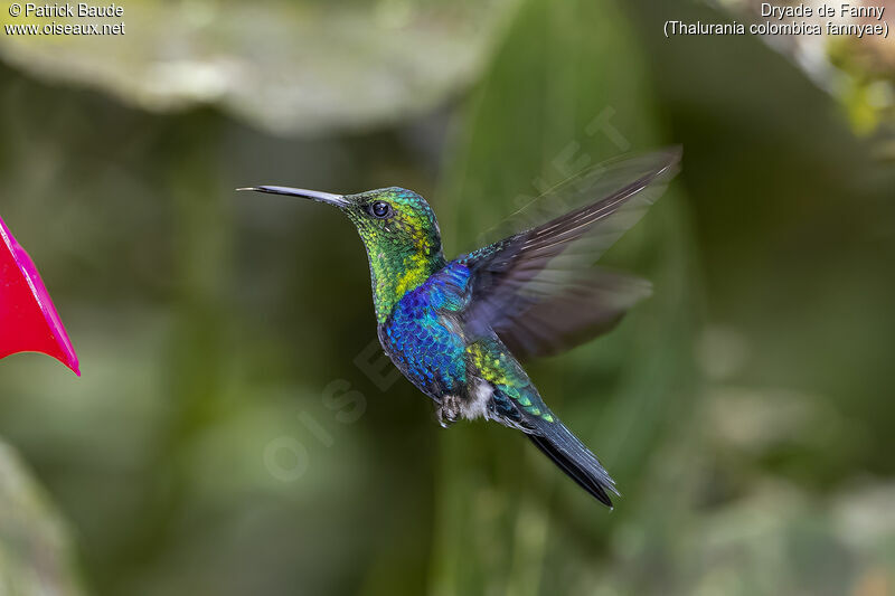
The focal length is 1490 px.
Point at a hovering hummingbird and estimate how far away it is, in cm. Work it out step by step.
Location: (503, 296)
Endpoints: (379, 323), (648, 283)
Size in pixels = √((648 - 379)² + (323 - 283)²) = 272 px
Actual size ≈ 4.9 cm
Depth = focal length × actual size / size in pixels = 1490 × 4.9 / 272 = 26.8 cm
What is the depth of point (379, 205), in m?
0.24
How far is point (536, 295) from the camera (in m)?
0.28
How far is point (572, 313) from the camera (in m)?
0.29
